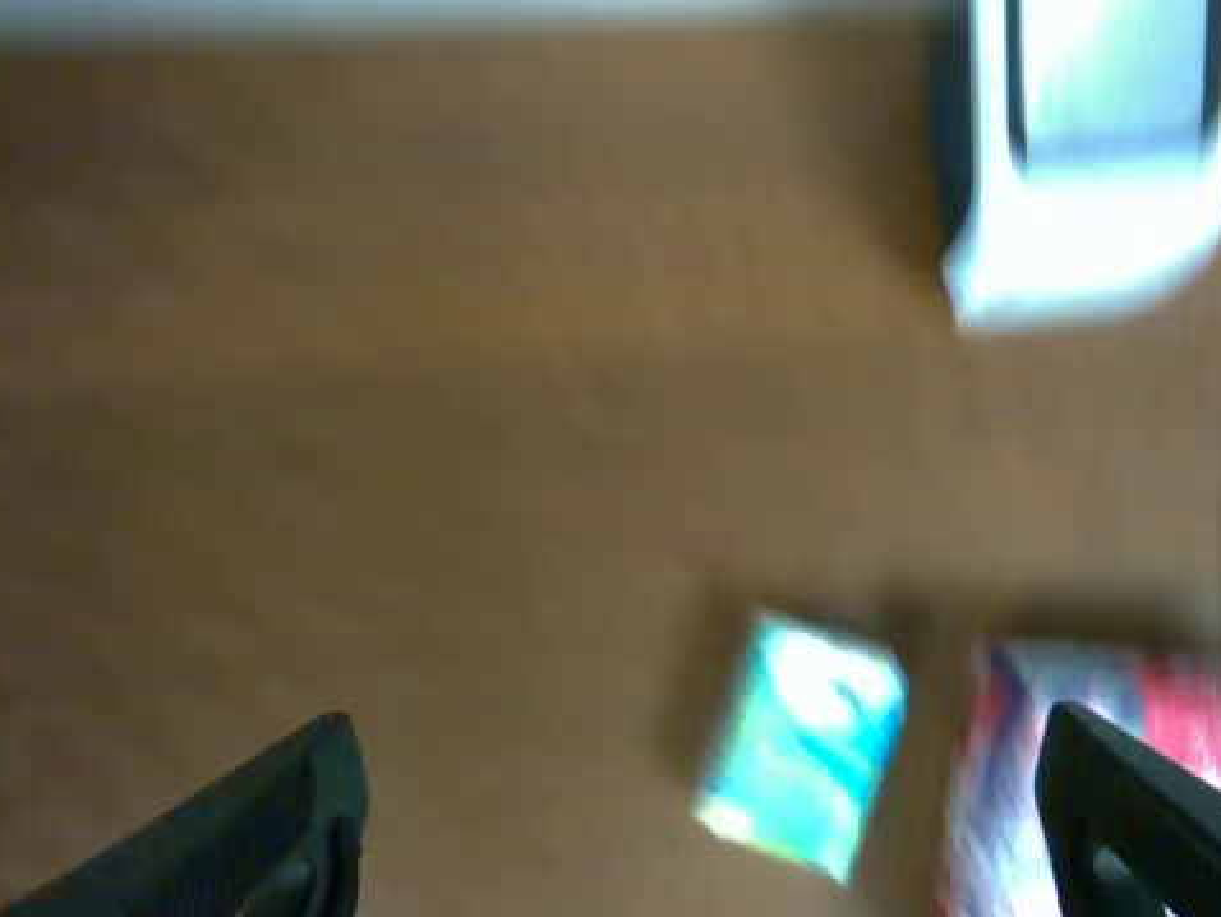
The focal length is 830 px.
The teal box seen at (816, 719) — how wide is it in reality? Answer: Approx. 5.5 centimetres.
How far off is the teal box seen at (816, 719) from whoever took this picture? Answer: Approx. 27.7 centimetres.
